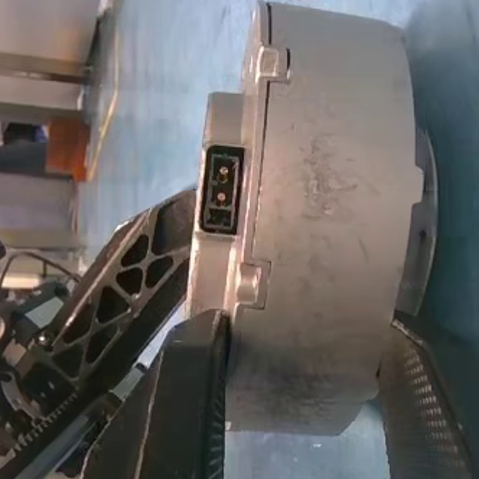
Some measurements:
- Let me know whether the housing at 321,202 exceeds 1.5 centimetres in width.
- yes
- How far is the housing at 321,202 from me, looking through this camera?
- 8.9 centimetres
